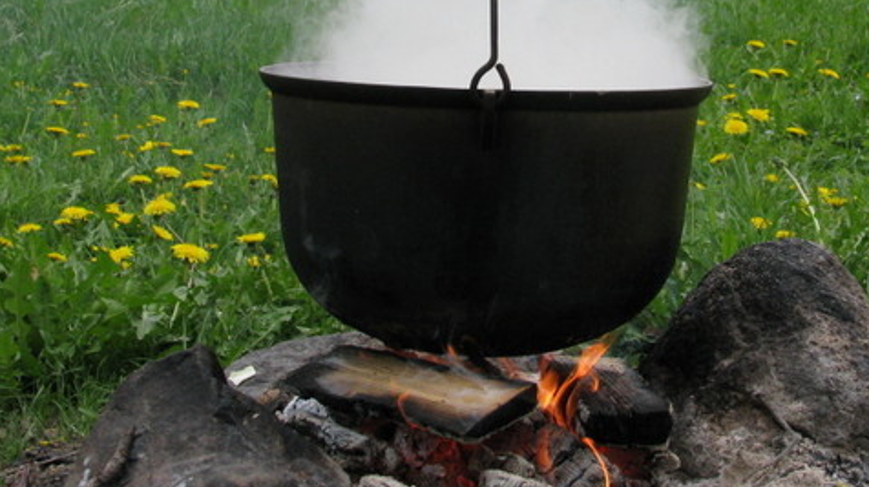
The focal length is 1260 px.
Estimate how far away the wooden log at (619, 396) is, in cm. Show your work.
Edge pixels: (553, 357), (668, 440)
Physical size ≈ 25.6 cm
Apparent size = √((668 - 553)² + (440 - 357)²) = 142 px
Depth = focal length × physical size / apparent size = 1260 × 25.6 / 142 = 227.2 cm
